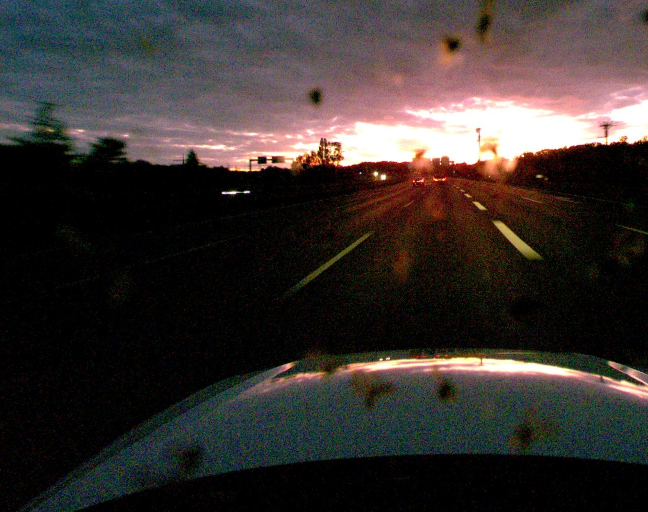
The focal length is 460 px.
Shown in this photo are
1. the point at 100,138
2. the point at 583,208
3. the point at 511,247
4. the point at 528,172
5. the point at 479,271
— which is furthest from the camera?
the point at 528,172

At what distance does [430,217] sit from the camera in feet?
55.8

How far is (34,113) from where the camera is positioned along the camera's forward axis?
49790 mm

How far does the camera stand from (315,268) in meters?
8.46

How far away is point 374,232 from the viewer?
44.1 ft

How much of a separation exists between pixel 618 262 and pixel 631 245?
79.1 inches

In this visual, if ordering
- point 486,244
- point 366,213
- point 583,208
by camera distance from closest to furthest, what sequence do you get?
point 486,244
point 583,208
point 366,213

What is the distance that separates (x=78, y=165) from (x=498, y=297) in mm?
54250

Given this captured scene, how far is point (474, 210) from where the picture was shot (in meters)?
19.7

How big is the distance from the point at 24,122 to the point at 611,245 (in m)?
54.5

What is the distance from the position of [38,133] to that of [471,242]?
50227 mm

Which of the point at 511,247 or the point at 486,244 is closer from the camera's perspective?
the point at 511,247

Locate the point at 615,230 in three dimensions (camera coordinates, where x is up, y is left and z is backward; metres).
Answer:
(0.51, -7.61, -11.08)

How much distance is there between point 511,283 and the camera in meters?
6.38

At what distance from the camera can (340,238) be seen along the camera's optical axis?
41.2 ft

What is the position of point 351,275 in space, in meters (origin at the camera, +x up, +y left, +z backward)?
(-0.31, -0.43, -7.61)

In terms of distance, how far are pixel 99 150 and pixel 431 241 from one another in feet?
185

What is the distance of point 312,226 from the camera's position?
1613 cm

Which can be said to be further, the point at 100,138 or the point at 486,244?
the point at 100,138

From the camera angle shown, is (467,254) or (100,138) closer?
(467,254)

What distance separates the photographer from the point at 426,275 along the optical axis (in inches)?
284

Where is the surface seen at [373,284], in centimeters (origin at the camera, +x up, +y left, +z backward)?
(-42, -70, -695)

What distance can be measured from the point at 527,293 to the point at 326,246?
6.04 m
